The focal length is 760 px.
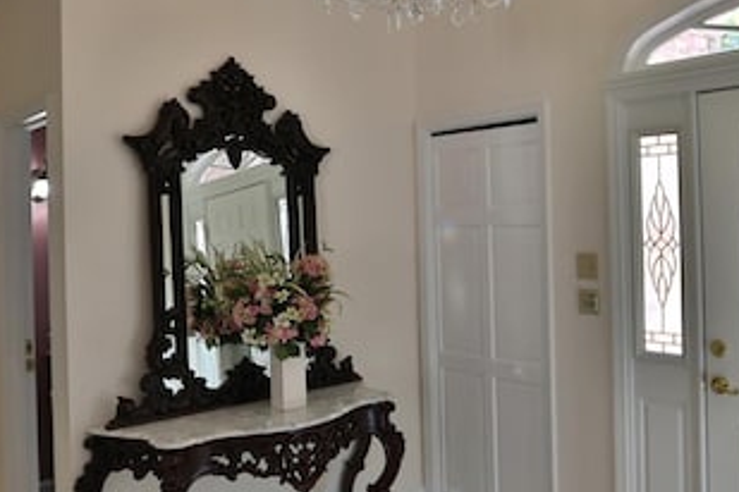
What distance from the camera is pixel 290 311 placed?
133 inches

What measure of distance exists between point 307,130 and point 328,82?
0.92 ft

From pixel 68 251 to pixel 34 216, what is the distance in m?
1.52

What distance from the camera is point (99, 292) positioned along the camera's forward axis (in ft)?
10.6

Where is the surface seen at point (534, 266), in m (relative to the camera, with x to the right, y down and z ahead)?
(0.81, 0.10, 3.63)

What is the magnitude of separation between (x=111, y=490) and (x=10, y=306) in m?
1.21

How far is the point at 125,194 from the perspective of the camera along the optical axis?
10.9 ft

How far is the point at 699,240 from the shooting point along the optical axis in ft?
9.56

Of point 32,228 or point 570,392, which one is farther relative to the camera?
point 32,228

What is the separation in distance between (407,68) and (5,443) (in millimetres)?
2776

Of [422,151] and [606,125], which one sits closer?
[606,125]

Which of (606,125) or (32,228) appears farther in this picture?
(32,228)

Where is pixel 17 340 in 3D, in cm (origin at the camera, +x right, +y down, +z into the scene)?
(-170, 46, 402)

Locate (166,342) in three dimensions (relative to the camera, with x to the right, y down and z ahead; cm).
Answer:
(-82, 40, 332)

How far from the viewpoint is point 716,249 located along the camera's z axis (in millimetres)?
2872

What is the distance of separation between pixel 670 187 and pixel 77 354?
2.48 meters

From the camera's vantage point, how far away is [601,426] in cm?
335

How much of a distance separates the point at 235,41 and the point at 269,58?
18cm

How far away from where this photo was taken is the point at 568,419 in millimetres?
3492

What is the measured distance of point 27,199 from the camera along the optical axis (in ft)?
13.2

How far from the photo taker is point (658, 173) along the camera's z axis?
3072mm
